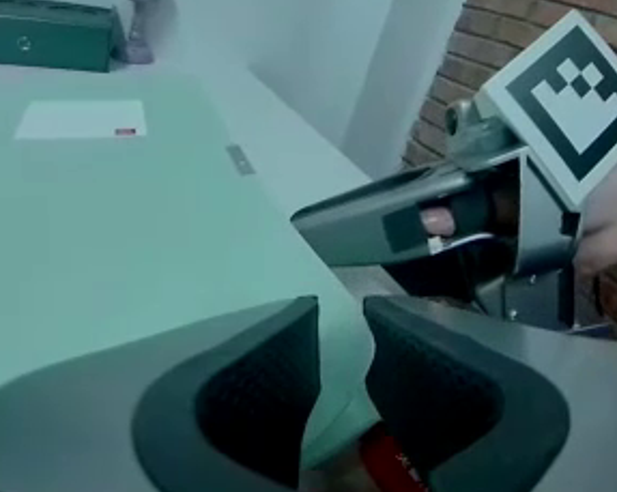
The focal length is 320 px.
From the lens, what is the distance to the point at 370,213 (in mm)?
144

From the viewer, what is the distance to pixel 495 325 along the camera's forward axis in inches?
3.43

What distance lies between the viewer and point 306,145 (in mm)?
401

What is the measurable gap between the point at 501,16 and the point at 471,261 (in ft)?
2.114

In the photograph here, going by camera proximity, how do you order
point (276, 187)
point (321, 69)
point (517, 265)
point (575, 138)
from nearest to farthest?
point (575, 138) < point (517, 265) < point (276, 187) < point (321, 69)

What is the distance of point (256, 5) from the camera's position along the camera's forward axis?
0.516 m

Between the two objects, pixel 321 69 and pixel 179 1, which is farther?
pixel 321 69

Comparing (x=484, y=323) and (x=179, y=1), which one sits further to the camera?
(x=179, y=1)

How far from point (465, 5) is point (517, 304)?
725 mm

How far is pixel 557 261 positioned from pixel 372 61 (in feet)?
1.932

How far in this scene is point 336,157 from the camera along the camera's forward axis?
1.306 ft

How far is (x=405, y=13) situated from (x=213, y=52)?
1.326ft

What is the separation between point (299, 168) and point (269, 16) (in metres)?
0.430

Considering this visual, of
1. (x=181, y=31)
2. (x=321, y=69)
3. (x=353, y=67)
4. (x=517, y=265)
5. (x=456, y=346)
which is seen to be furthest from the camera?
(x=321, y=69)

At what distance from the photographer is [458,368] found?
73 millimetres

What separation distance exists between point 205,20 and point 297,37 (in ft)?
0.688

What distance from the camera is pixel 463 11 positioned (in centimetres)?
54.5

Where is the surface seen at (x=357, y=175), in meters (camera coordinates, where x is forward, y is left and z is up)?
(0.377, -0.059, 0.083)

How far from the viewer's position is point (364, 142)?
0.721m

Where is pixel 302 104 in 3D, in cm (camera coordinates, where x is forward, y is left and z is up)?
(72.9, 1.9, 33.9)

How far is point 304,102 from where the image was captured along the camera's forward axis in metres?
0.728

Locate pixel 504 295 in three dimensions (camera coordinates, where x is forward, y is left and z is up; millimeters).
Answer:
(146, -92, -28)

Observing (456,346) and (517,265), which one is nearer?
(456,346)
